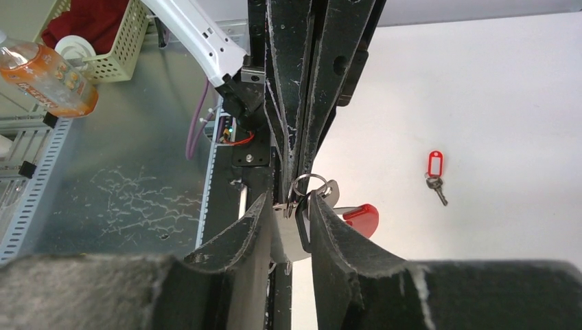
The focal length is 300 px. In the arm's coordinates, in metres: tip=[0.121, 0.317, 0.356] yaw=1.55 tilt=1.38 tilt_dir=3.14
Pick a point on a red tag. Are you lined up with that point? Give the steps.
Red tag: pixel (435, 158)
Spot straight below the gripper: (294, 210)
Offset right in the image: about 0.212 m
Offset up in the image: about 0.189 m
Image right, in the arm's axes = (cos(yaw), sin(yaw)) = (cos(1.55), sin(1.55)) = (0.021, 1.000)
Image up, in the arm's axes = (-sin(yaw), cos(yaw)) = (-1.000, 0.021)
Move = offset right * image right + offset up * image up = 0.212 * (0.021, 1.000) + 0.189 * (-1.000, 0.021) = (-0.185, 0.216) m
New position = tip + move = (0.121, 0.317) + (-0.185, 0.216) = (-0.064, 0.533) m
Distance to move = sqrt((-0.185)^2 + 0.216^2) = 0.284 m
Lined up (within 0.02 m)? 0.284 >= 0.02, so no
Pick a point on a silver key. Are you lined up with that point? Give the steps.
Silver key: pixel (435, 182)
Spot straight below the gripper: (294, 210)
Offset right in the image: about 0.206 m
Offset up in the image: about 0.148 m
Image right, in the arm's axes = (cos(yaw), sin(yaw)) = (cos(1.55), sin(1.55)) = (0.021, 1.000)
Image up, in the arm's axes = (-sin(yaw), cos(yaw)) = (-1.000, 0.021)
Move = offset right * image right + offset up * image up = 0.206 * (0.021, 1.000) + 0.148 * (-1.000, 0.021) = (-0.144, 0.209) m
New position = tip + move = (0.121, 0.317) + (-0.144, 0.209) = (-0.023, 0.526) m
Distance to move = sqrt((-0.144)^2 + 0.209^2) = 0.254 m
Lined up (within 0.02 m)? 0.254 >= 0.02, so no
